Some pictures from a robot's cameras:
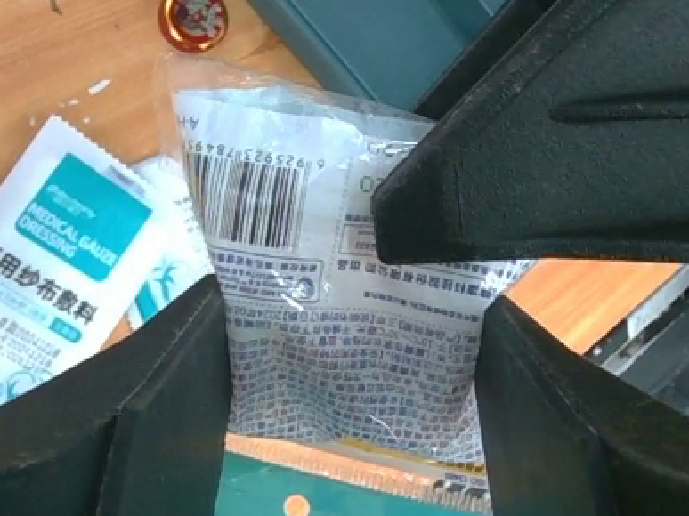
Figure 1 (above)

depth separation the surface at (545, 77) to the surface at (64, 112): 15.5 cm
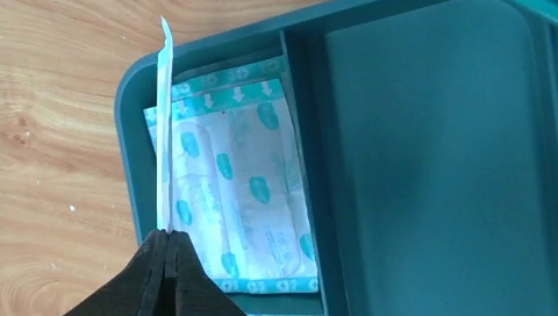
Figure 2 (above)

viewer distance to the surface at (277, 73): 19.9 cm
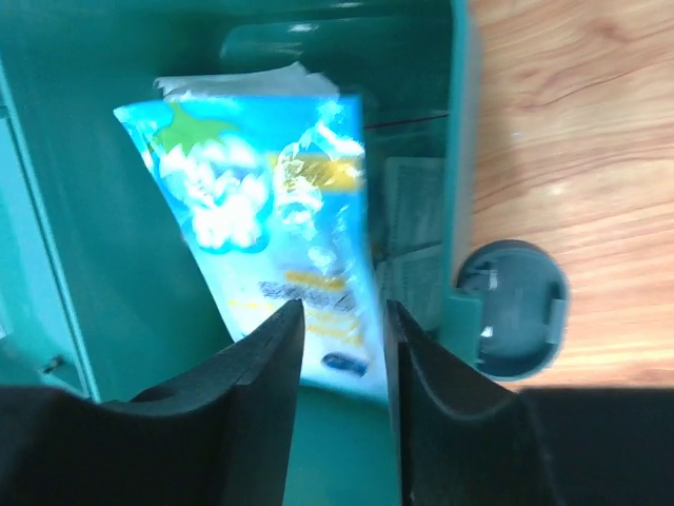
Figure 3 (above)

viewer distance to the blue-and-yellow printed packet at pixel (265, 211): 16.8 cm
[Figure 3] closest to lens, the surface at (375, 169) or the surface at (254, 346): the surface at (254, 346)
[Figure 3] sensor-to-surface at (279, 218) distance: 16.8 cm
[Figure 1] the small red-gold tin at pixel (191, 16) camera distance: 28.4 cm
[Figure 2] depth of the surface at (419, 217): 19.3 cm
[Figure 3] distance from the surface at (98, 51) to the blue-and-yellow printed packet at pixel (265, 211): 9.8 cm
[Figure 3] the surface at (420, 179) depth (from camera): 22.0 cm
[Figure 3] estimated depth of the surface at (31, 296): 27.1 cm
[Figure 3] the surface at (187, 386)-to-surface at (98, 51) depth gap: 10.5 cm
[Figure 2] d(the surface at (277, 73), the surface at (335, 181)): 4.8 cm
